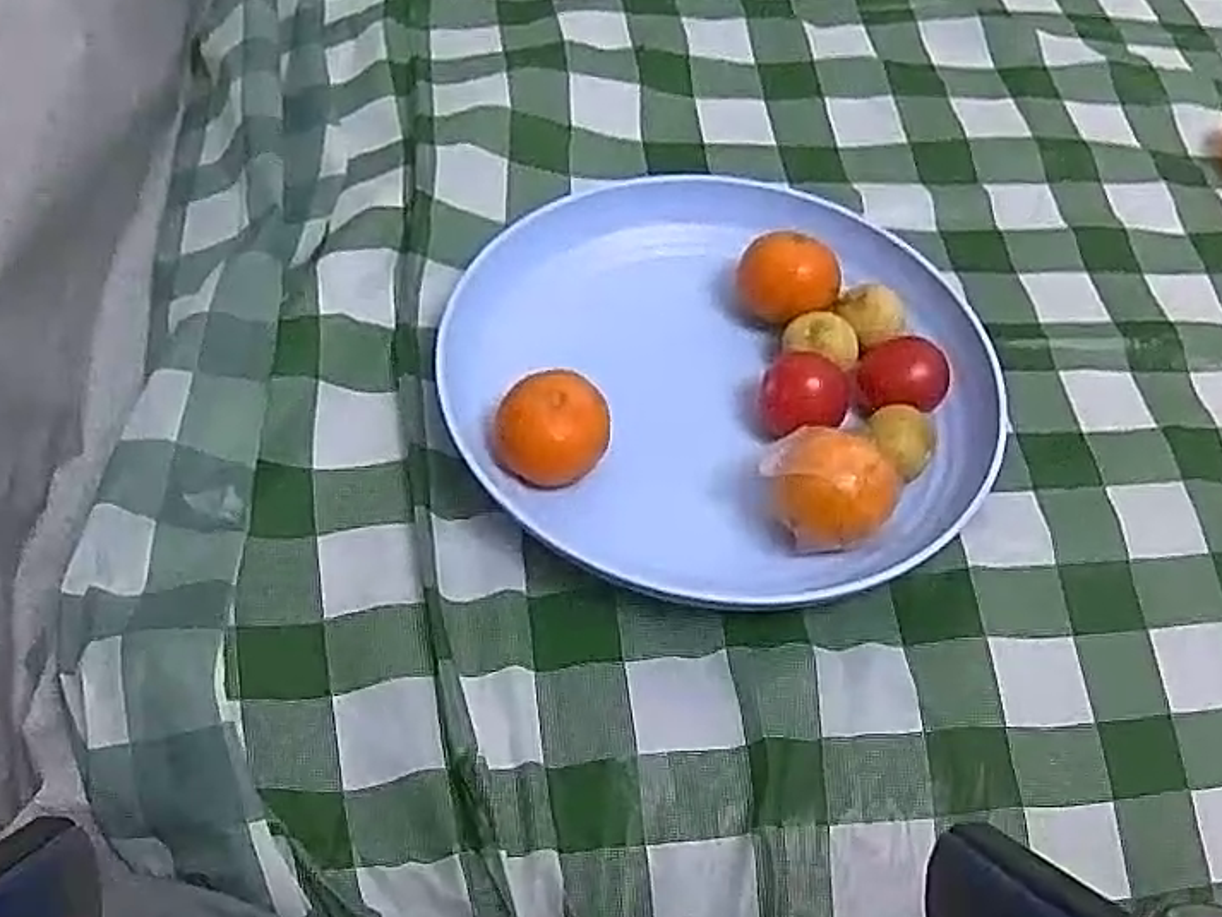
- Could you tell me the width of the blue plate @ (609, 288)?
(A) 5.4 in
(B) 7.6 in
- (B) 7.6 in
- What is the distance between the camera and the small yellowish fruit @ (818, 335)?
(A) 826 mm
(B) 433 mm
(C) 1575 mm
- (B) 433 mm
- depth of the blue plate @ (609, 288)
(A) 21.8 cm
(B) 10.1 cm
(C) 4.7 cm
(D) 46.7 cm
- (D) 46.7 cm
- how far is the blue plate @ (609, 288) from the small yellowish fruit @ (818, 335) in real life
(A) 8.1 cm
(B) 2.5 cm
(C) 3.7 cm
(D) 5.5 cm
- (A) 8.1 cm
